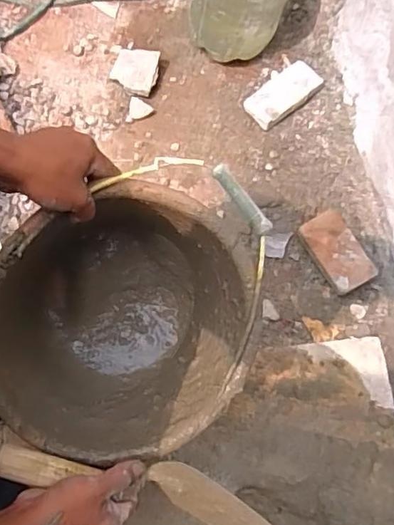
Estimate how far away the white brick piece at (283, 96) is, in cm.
145.9
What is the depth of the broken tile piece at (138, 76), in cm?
147.5
